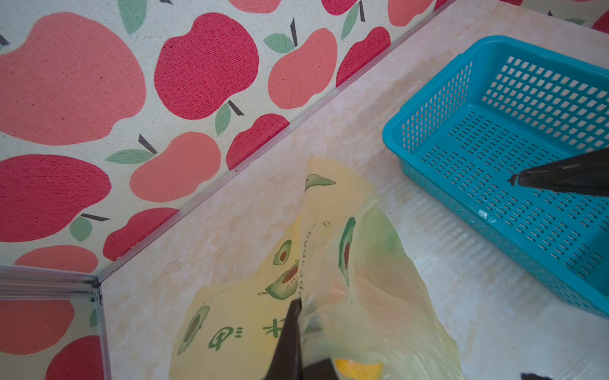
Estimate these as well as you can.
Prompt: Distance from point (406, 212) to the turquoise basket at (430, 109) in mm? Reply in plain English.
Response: 170 millimeters

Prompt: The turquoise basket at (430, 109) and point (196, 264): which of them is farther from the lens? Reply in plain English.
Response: Point (196, 264) is more distant.

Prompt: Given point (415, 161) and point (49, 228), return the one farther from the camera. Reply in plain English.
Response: Point (49, 228), I'd say.

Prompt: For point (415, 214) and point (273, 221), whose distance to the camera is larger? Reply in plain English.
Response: It's point (273, 221).

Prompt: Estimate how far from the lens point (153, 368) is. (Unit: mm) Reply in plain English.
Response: I'd estimate 386 millimeters.

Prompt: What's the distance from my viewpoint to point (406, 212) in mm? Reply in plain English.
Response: Close to 385 millimeters.

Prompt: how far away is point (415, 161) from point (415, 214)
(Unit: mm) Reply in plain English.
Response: Approximately 112 millimeters.

